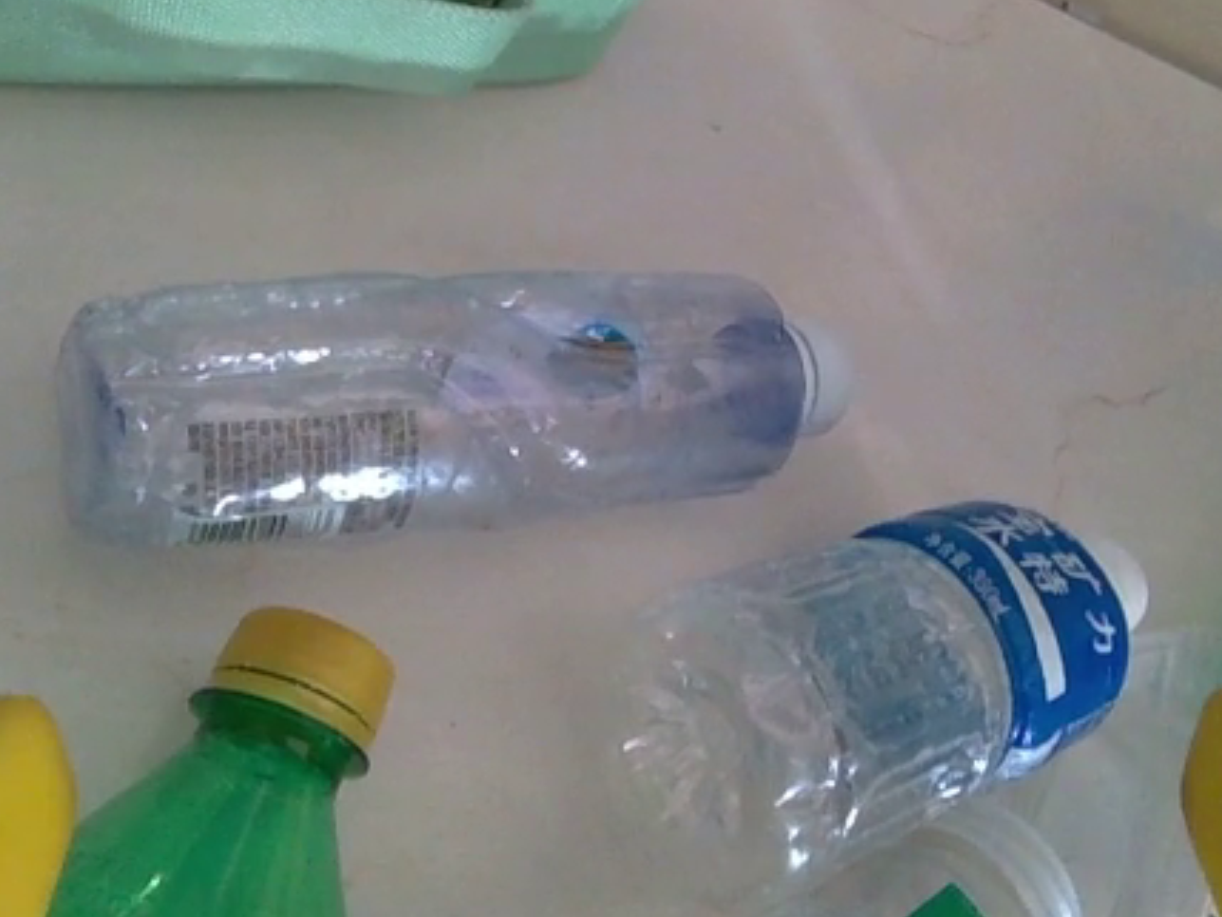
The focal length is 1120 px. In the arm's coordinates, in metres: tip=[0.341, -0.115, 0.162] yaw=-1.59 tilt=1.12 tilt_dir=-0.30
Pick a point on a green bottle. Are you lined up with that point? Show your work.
Green bottle: at (195, 907)
Spot straight below the gripper: (298, 900)
Gap right in the image ≈ -0.015 m
Gap up in the image ≈ -0.002 m
Image right, in the arm's axes = (cos(yaw), sin(yaw)) = (cos(-1.59), sin(-1.59)) = (-0.019, -1.000)
Image up, in the arm's axes = (-sin(yaw), cos(yaw)) = (1.000, -0.019)
Move = gap right × image right + gap up × image up = -0.015 × (-0.019, -1.000) + (-0.002) × (1.000, -0.019) = (-0.002, 0.015) m
Goal = tip + move = (0.341, -0.115) + (-0.002, 0.015) = (0.339, -0.100) m
Distance to move = √((-0.002)² + 0.015²) = 0.015 m
Lined up (within 0.02 m)? 0.015 < 0.02, so yes
